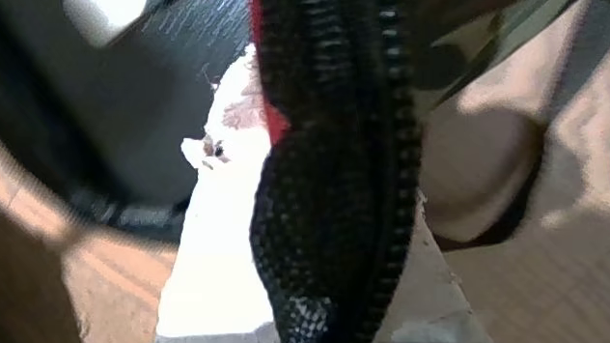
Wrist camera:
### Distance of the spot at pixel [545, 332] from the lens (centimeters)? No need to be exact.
43 cm

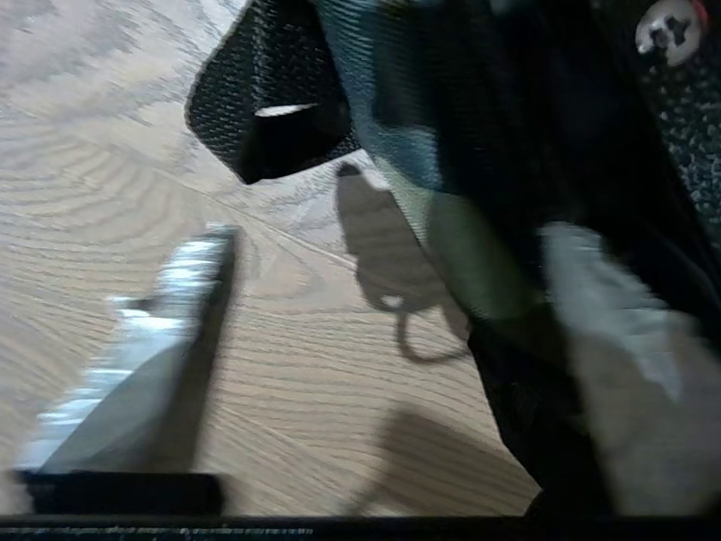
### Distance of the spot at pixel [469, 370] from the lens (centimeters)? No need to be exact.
27 cm

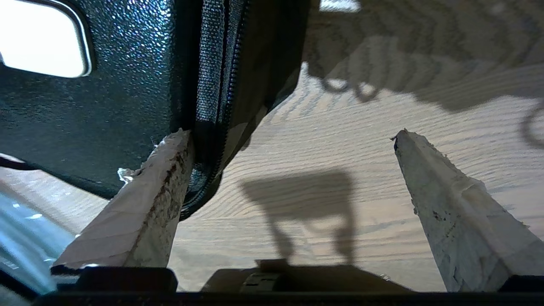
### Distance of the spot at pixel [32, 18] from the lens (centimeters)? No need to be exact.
9 cm

